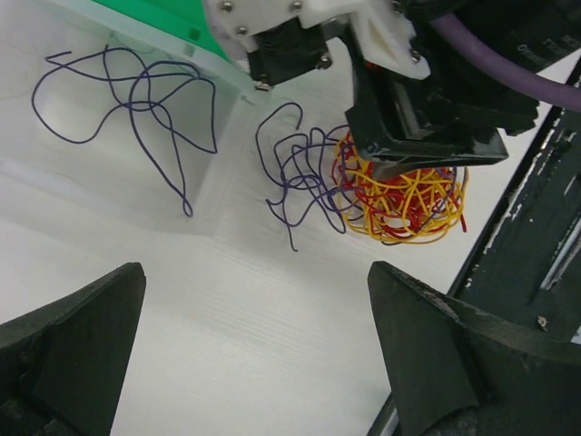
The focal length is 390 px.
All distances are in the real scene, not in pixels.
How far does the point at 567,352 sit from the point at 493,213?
31.8 centimetres

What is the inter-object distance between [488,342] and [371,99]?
0.096m

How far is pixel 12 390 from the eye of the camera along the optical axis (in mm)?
66

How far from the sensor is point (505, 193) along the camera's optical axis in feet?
1.169

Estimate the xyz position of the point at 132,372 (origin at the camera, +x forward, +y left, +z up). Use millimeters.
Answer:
(352, 147, -144)

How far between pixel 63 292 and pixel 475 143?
0.338 m

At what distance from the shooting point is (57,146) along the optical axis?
309 mm

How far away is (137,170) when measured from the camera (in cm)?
31.9

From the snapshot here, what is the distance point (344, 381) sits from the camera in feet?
1.218

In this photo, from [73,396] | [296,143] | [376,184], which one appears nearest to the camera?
[73,396]

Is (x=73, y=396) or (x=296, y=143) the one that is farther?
(x=296, y=143)

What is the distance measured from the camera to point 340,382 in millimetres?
371

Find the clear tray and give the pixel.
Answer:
(95, 195)

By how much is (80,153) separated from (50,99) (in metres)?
0.049

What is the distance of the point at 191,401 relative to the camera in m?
0.362

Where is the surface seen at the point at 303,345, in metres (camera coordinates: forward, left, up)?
(0.361, -0.011, -0.117)

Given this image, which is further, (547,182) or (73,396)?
(547,182)

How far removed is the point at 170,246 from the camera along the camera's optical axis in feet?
1.098
